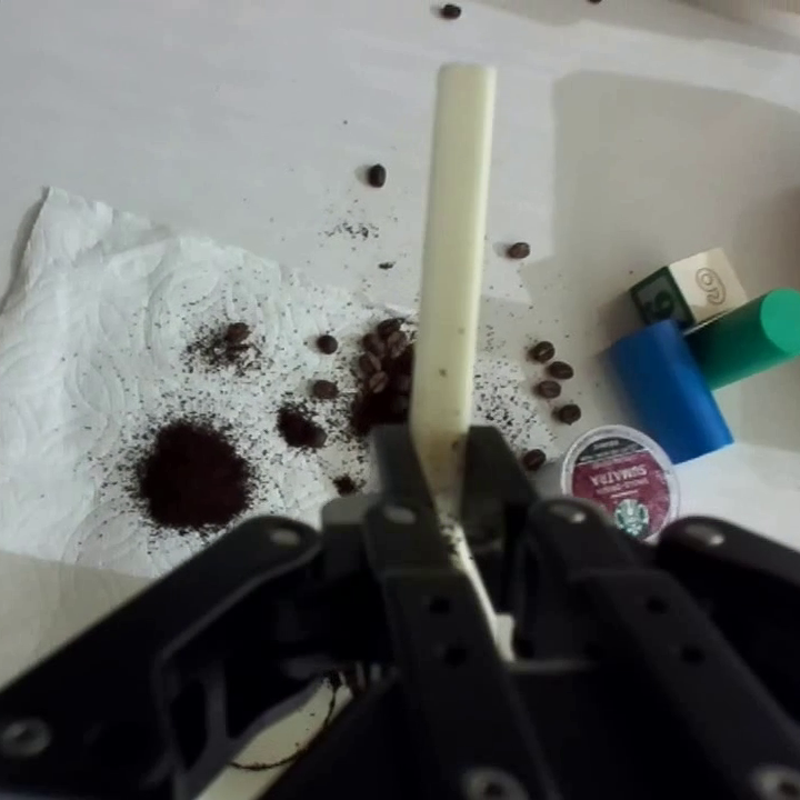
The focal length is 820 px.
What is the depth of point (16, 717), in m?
0.086
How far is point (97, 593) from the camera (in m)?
0.309
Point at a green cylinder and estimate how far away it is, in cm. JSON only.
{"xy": [756, 337], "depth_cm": 32.8}
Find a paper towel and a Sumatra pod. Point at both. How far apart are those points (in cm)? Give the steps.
Paper towel: at (75, 323), depth ~ 33.3 cm
Sumatra pod: at (622, 479), depth ~ 31.1 cm
Offset across the image ~ 22.3 cm
Depth offset = 33.3 - 31.1 = 2.2 cm
Distance = sqrt(offset across the image**2 + depth offset**2) = sqrt(22.3**2 + 2.2**2) = 22.4 cm
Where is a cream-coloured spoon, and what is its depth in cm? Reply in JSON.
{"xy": [453, 243], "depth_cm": 15.5}
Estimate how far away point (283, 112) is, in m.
0.377
